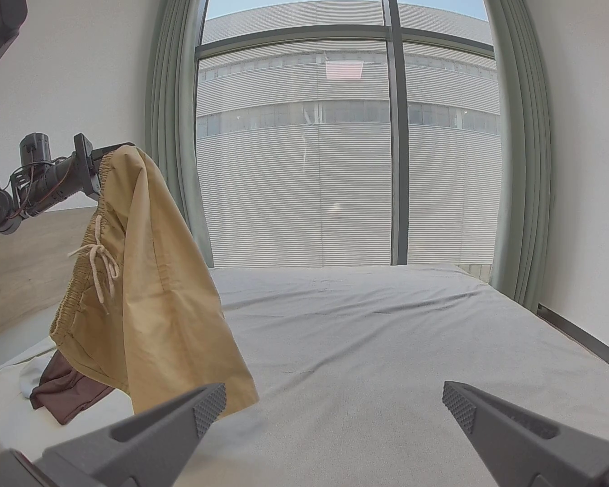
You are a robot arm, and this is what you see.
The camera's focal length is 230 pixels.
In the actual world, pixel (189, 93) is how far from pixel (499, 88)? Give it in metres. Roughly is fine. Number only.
2.09

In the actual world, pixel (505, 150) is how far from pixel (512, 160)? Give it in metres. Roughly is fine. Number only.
0.08

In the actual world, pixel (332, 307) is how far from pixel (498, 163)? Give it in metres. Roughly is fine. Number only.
1.52

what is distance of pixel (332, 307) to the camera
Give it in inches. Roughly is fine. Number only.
34

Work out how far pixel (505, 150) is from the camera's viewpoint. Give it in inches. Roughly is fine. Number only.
45

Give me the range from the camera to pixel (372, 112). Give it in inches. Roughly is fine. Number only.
57

